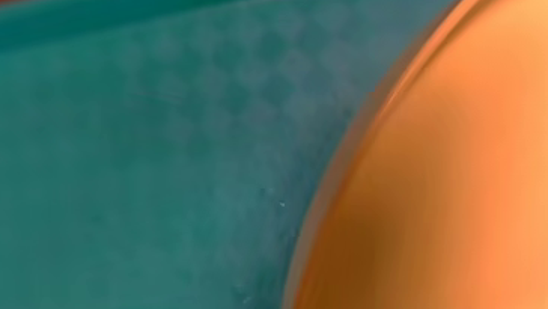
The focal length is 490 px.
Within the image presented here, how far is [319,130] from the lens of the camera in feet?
0.641

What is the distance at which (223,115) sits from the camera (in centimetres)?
20.5

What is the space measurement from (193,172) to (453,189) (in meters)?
0.127

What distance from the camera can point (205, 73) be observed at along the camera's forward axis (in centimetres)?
20.8

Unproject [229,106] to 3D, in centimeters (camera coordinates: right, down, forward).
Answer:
(-1.8, -2.0, 20.5)

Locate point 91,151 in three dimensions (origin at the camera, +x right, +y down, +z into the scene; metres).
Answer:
(-0.081, -0.001, 0.219)

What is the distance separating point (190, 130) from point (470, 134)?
0.133m

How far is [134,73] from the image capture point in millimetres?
216

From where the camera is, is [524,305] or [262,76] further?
[262,76]

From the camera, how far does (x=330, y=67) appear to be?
0.196 m

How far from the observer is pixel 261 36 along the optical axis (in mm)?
204

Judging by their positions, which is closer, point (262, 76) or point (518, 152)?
point (518, 152)

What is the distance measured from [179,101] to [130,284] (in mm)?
81

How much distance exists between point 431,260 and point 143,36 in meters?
0.162

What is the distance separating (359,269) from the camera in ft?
0.327

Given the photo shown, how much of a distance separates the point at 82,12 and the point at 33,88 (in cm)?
4.5

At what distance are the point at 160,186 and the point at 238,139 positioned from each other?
40mm

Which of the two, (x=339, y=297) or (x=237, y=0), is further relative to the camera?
(x=237, y=0)

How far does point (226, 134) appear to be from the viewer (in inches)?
8.05

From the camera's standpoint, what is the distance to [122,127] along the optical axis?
0.709ft

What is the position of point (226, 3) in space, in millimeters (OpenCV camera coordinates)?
(-20, -63, 207)
